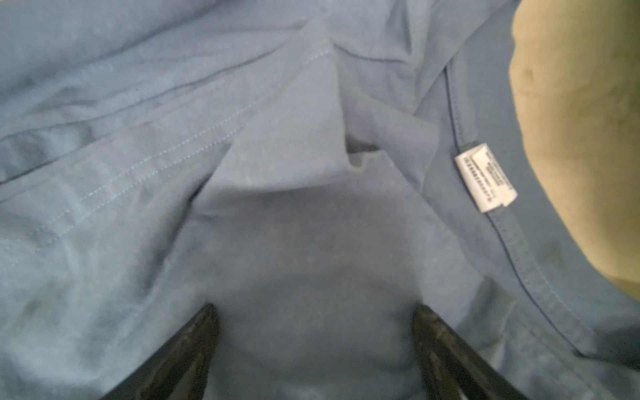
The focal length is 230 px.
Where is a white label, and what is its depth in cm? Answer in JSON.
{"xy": [492, 190], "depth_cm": 10.0}
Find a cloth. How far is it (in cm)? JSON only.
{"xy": [227, 159], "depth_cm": 9.2}
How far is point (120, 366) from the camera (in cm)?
9.0
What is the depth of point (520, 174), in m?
0.105
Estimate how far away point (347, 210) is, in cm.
9.9
